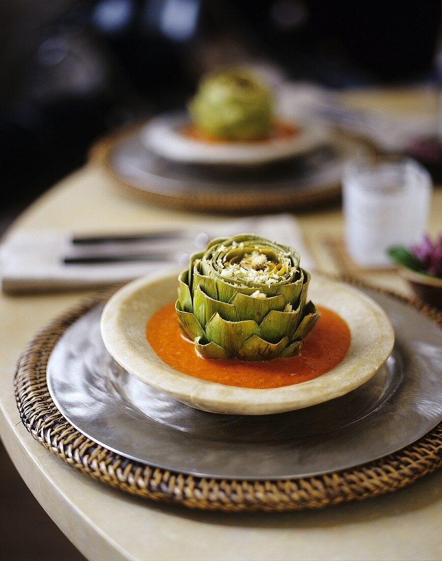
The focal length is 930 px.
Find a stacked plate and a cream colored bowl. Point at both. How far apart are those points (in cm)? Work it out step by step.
Stacked plate: pixel (228, 167), depth: about 106.7 cm
Cream colored bowl: pixel (233, 398), depth: about 59.9 cm
Offset in the image plane: about 20.5 cm
Depth offset = 106.7 - 59.9 = 46.8 cm
Straight-line distance = sqrt(offset in the image plane^2 + depth offset^2) = sqrt(20.5^2 + 46.8^2) = 51.1 cm
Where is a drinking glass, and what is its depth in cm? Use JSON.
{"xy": [384, 206], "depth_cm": 90.5}
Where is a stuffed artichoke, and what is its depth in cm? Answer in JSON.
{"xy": [246, 300], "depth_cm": 63.6}
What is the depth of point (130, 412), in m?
0.638
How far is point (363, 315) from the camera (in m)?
0.687
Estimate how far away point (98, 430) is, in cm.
62.0
